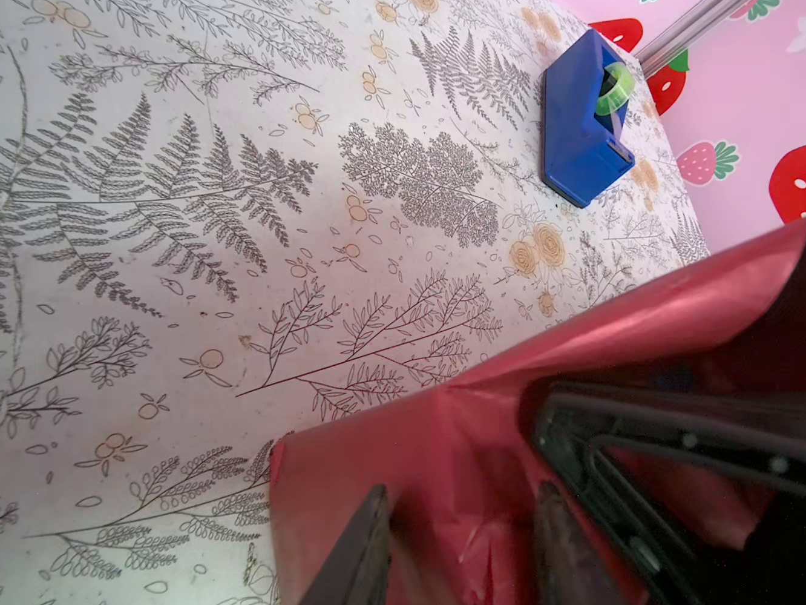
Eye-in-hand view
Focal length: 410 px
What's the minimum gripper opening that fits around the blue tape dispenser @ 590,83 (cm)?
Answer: About 7.6cm across.
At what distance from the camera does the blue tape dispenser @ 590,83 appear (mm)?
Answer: Close to 378mm.
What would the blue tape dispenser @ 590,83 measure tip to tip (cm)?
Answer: Around 16.8cm long.
